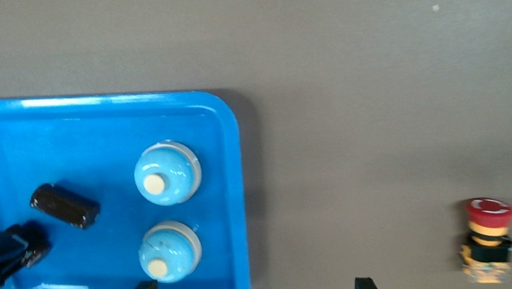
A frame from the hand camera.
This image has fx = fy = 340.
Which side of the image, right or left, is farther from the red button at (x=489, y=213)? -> left
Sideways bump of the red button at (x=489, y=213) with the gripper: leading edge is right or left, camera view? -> right
